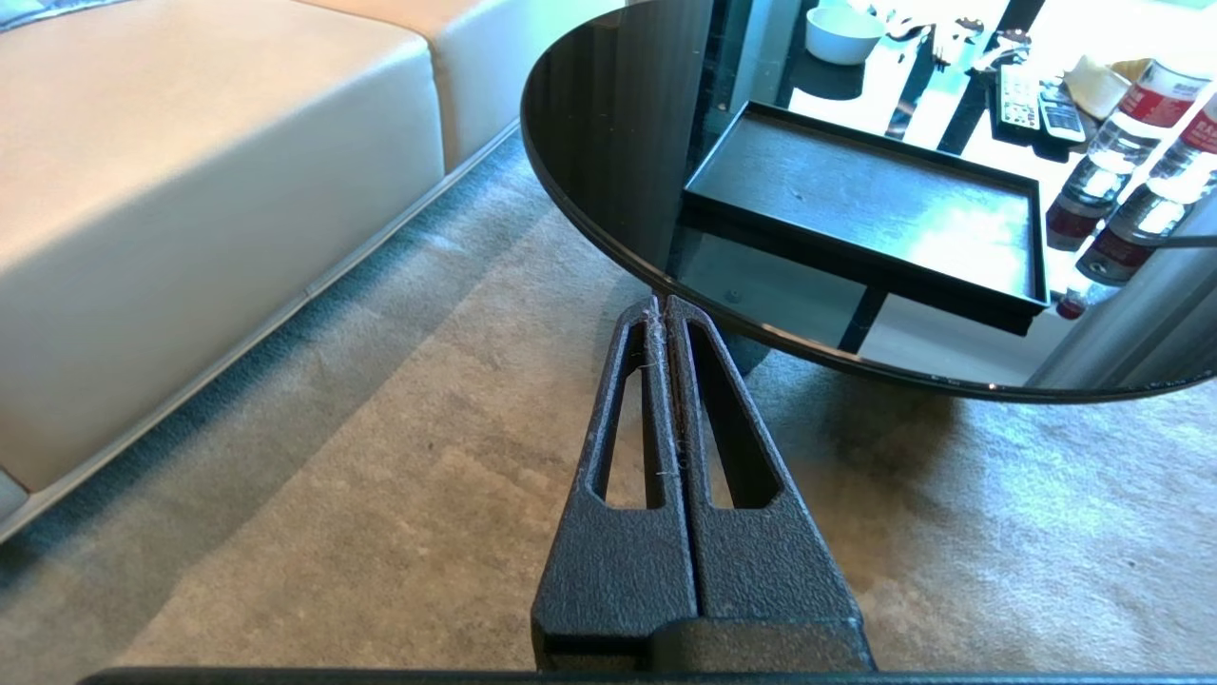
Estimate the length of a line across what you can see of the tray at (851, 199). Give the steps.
Physical span ≈ 36.0 cm
Edge pixels: (709, 153), (1043, 263)
Apparent span = √((1043 - 709)² + (263 - 153)²) = 352 px
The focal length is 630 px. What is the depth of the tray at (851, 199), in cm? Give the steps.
Distance from the camera = focal length × physical span / apparent span = 630 × 36.0 / 352 = 64.4 cm
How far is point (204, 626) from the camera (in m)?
0.763
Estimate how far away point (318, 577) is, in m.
0.805
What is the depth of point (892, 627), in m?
0.804
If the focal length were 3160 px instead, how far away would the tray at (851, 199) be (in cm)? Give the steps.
Distance from the camera = focal length × physical span / apparent span = 3160 × 36.0 / 352 = 323.2 cm
